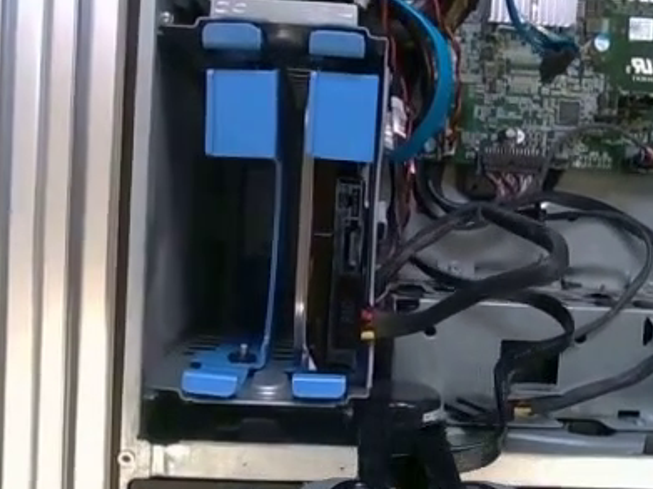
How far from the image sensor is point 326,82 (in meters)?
0.198

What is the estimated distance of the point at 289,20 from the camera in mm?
199

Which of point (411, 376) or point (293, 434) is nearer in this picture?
point (293, 434)

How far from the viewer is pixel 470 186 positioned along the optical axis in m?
0.340

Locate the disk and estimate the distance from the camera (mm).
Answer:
(346,267), 205 mm

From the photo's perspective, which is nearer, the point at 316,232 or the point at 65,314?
the point at 316,232

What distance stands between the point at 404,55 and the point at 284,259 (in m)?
0.100

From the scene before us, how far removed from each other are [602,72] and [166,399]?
0.885ft

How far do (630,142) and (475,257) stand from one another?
100 mm

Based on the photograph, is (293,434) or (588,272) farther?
(588,272)

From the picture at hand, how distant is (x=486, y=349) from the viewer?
0.857 feet

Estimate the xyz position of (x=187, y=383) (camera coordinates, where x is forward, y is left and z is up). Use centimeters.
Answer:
(19.6, 4.1, -4.1)

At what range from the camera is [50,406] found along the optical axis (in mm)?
350

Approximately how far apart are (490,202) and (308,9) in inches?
6.44

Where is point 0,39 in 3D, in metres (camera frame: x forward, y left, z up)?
(0.344, 0.168, 0.106)

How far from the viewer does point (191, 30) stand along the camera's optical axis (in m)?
0.200

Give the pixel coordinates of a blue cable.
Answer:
(441, 54)

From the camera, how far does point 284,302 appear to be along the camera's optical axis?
24.4 centimetres

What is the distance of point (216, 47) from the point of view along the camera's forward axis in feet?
0.643
